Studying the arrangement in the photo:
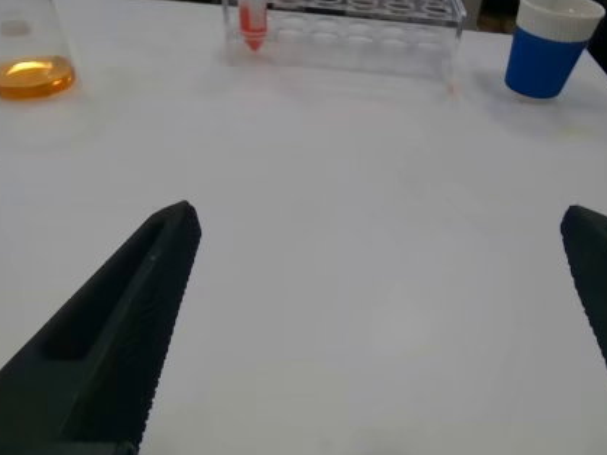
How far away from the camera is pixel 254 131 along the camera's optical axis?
16.54 inches

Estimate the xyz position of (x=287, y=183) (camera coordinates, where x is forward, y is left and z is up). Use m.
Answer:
(0.367, 0.011, 0.034)

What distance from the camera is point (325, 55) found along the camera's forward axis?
512mm

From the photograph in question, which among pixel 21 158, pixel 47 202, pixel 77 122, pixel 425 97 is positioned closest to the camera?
pixel 47 202

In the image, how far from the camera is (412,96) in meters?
0.478

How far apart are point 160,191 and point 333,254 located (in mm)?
139

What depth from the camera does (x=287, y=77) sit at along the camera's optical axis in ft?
1.633

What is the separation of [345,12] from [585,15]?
0.229m

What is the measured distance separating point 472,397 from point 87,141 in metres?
0.350

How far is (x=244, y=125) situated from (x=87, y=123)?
0.132 m

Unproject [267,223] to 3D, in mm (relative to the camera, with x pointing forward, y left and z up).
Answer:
(332, 24, 2)

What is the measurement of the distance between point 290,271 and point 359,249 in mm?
50

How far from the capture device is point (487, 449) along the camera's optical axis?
217 millimetres

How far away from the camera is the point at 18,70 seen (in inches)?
16.91

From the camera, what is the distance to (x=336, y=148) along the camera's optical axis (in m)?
0.405

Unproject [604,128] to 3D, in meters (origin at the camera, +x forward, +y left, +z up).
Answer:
(0.443, -0.300, 0.099)

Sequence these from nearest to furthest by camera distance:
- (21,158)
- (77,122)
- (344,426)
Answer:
(344,426) < (21,158) < (77,122)

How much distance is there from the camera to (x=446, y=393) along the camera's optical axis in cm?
23.8

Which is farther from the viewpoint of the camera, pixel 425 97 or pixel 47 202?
pixel 425 97

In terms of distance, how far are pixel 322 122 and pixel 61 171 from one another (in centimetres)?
21.6

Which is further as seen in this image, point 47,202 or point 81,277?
point 47,202

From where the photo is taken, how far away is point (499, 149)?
410 millimetres
